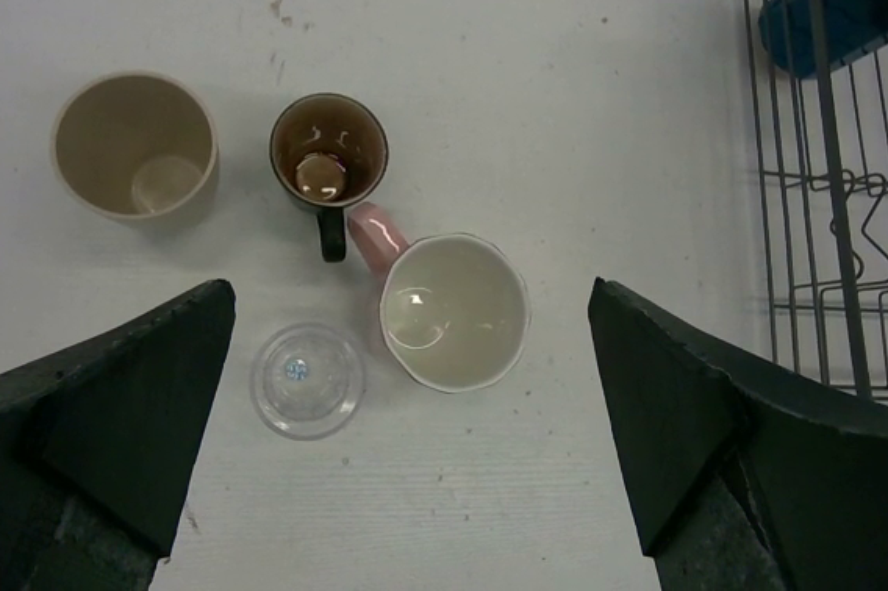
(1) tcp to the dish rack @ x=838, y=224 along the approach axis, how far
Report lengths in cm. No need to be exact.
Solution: 19 centimeters
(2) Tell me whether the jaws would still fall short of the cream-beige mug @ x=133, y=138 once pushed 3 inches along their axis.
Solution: yes
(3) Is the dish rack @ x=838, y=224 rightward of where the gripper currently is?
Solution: yes
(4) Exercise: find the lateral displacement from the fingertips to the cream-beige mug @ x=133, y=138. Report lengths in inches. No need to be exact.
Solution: left: 7 inches
